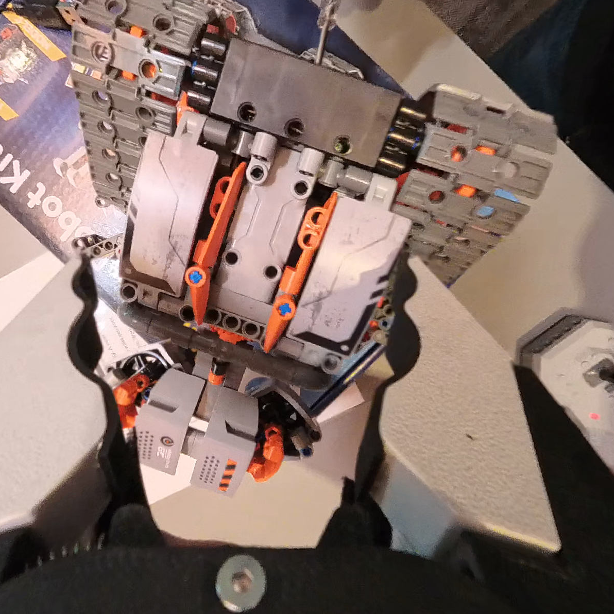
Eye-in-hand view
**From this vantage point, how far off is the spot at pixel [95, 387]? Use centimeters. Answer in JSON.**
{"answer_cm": 7.5}

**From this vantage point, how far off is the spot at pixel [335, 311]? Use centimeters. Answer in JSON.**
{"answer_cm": 14.4}

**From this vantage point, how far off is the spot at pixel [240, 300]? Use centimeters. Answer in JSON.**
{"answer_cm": 14.7}

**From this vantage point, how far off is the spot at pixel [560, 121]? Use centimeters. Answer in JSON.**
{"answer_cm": 43.5}

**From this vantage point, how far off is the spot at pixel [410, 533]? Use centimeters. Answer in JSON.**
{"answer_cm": 7.2}

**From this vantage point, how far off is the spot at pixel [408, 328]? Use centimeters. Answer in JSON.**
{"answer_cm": 10.2}

